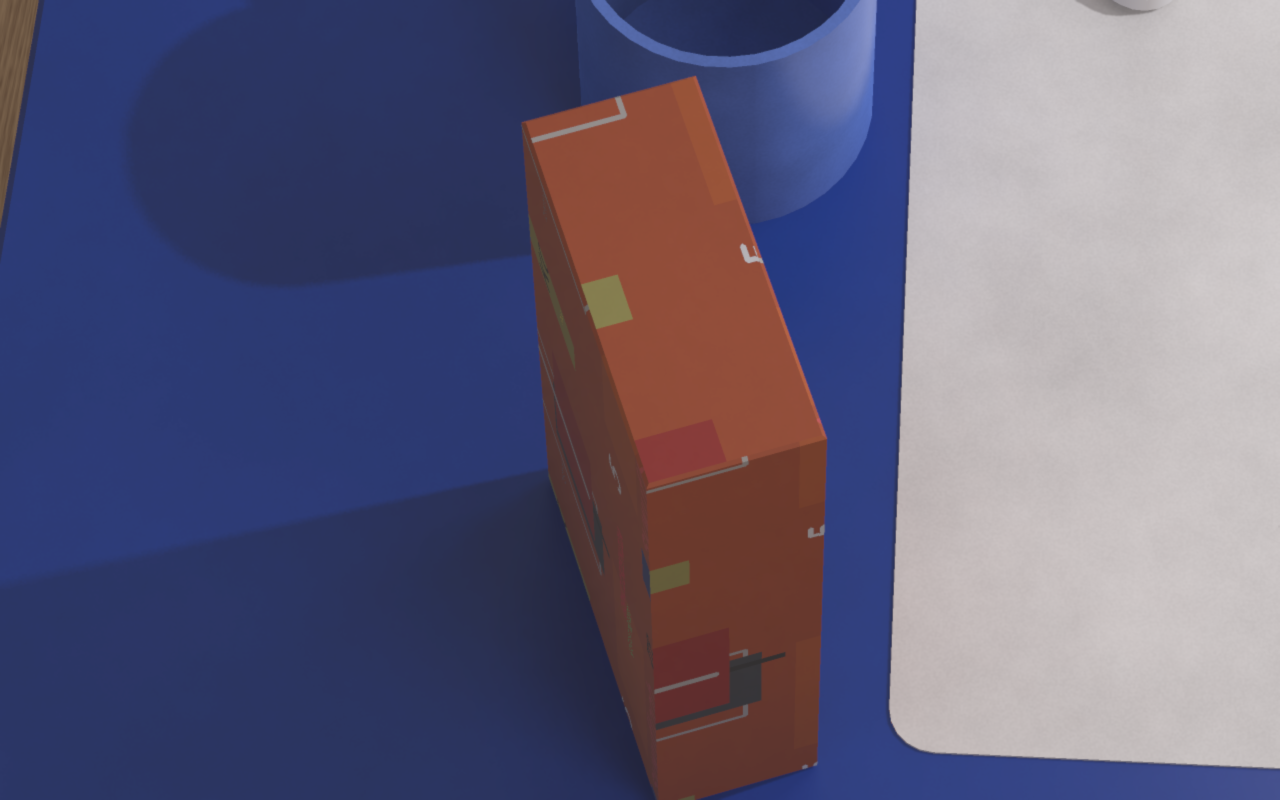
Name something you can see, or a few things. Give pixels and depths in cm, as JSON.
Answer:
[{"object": "box", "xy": [678, 438], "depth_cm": 105.0}]

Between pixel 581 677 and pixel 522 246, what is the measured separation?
0.398ft

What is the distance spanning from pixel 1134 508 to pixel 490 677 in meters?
0.164

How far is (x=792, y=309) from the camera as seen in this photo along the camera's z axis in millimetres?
1259

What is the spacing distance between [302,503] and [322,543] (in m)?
0.012

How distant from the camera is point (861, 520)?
123.1 centimetres

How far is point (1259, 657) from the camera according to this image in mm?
1211

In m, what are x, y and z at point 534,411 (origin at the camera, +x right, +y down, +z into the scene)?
(-0.026, 0.003, 1.247)

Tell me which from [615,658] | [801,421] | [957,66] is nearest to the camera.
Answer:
[801,421]

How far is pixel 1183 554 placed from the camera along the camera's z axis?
48.20 inches

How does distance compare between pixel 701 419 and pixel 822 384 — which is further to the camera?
pixel 822 384

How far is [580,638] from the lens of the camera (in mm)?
1217

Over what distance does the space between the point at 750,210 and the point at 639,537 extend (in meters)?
0.201

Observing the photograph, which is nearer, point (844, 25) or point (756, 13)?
point (844, 25)

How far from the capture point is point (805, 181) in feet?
4.141

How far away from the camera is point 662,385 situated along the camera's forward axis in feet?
3.466

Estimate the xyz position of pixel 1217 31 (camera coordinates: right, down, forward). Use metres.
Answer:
(0.149, -0.095, 1.295)

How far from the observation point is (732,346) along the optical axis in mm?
1061
